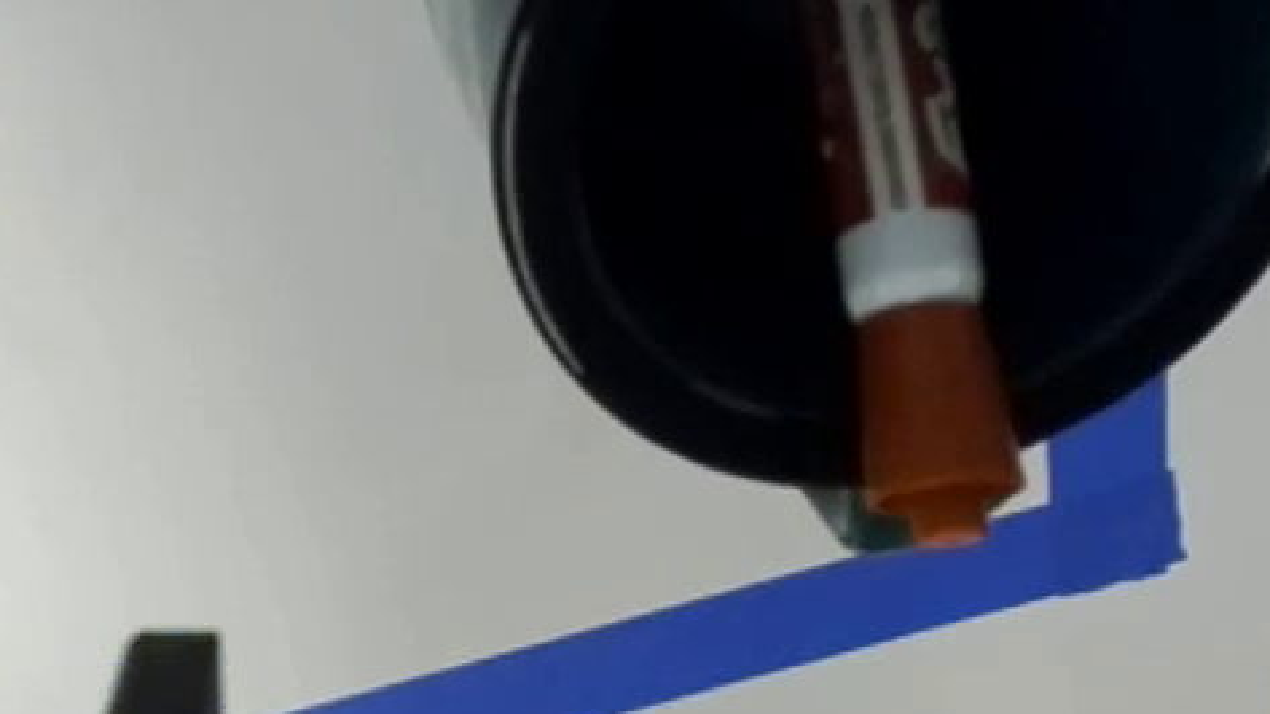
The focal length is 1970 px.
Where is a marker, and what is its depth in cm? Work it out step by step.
Location: (906, 124)
Edge pixels: (828, 169), (961, 155)
Span in the image = √((961 − 828)² + (169 − 155)²) = 134 px
Physical span ≈ 1.6 cm
Distance from the camera = focal length × physical span ÷ span in the image = 1970 × 1.6 ÷ 134 = 23.5 cm
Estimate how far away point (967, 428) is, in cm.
23.0
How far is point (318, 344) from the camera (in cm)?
33.9
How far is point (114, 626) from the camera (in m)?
0.366
